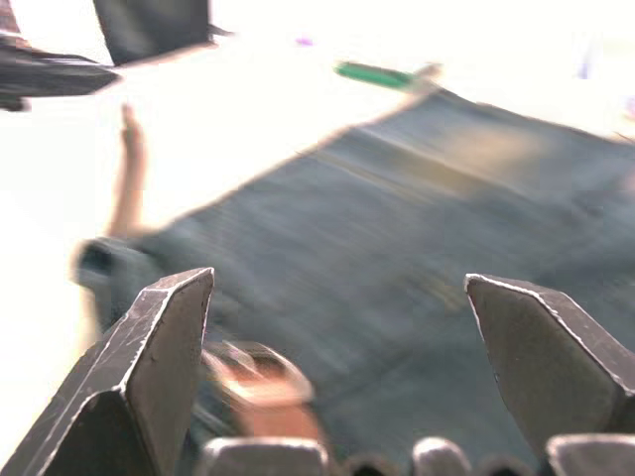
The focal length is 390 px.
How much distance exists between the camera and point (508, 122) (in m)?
0.44

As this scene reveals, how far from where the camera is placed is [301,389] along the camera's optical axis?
0.19 m

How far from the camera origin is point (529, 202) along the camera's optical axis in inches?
12.32

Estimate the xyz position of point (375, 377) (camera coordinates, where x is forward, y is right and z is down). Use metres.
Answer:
(0.201, 0.030, 0.073)

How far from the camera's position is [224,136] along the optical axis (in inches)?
18.61

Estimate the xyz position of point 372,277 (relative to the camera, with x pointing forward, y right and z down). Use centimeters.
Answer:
(26.2, 3.7, 2.7)

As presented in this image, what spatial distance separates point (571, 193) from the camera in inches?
12.47

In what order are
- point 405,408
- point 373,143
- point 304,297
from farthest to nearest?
point 373,143 → point 304,297 → point 405,408

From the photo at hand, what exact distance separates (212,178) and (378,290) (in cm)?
22.3

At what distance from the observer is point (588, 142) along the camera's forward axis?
15.41 inches

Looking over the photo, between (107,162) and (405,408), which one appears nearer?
(405,408)

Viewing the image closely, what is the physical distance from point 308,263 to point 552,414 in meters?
0.21

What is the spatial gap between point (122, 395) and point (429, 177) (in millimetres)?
341

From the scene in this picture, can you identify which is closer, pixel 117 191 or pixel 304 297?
pixel 304 297

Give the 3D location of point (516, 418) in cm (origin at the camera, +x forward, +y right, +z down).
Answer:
(8.2, 4.2, 3.9)

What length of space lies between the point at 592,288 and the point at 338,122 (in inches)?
13.10

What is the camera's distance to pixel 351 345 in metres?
0.22

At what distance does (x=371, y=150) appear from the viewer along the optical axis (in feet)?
1.36

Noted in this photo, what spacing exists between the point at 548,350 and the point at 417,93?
52.9 cm

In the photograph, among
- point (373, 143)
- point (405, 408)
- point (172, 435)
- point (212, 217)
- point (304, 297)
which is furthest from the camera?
point (373, 143)

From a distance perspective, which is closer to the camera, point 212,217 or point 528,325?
point 528,325

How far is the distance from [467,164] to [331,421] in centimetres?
28.3

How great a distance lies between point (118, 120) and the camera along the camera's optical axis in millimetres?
531
